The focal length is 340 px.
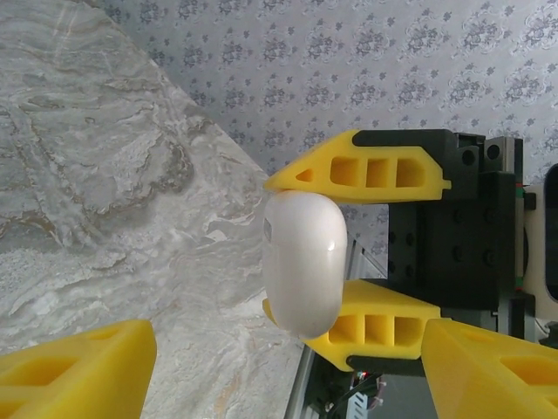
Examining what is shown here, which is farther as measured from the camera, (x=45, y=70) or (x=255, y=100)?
(x=255, y=100)

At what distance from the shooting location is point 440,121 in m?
0.627

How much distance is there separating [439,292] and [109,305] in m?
0.325

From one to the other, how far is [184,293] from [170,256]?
5.1 cm

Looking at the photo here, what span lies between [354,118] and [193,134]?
1.004 ft

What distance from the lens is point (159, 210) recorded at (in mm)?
461

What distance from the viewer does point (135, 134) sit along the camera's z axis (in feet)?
1.658

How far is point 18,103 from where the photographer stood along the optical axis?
404 millimetres

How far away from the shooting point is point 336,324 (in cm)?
13.2

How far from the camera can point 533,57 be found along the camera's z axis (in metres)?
0.542

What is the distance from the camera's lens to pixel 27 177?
1.191 feet

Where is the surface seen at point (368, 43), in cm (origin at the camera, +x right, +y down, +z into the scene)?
(14.9, -29.2, 59.5)

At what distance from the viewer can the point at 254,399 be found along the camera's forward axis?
40.1 centimetres

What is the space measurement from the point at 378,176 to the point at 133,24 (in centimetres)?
75.3

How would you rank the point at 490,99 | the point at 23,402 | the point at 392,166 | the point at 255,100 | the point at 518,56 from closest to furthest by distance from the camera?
the point at 23,402 < the point at 392,166 < the point at 518,56 < the point at 490,99 < the point at 255,100

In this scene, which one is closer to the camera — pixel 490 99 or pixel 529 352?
pixel 529 352

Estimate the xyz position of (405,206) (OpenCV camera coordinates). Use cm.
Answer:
(6.1, -0.2, 17.1)

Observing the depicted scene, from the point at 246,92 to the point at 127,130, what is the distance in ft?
0.913

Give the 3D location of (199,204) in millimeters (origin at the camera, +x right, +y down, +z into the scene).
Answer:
(-127, -8, 517)

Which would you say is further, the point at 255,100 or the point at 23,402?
the point at 255,100

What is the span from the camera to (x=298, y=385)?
1.505 feet

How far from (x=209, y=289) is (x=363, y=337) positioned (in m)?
0.349

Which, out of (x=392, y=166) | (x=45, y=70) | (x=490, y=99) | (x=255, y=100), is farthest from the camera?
(x=255, y=100)
